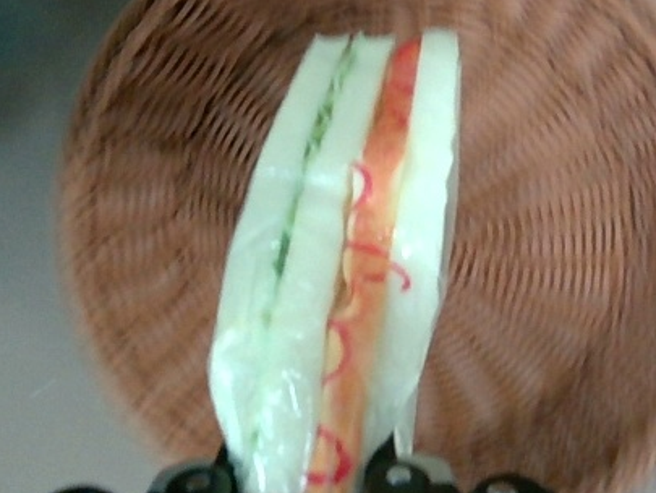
Please tell me the depth of the sandwich at <350, 286> as seen from the camera. (Unit: cm) A rough figure will do.
14 cm.

Is the spot at pixel <431, 287> more in the foreground than the basket at <609, 221>? Yes or no?
Yes.

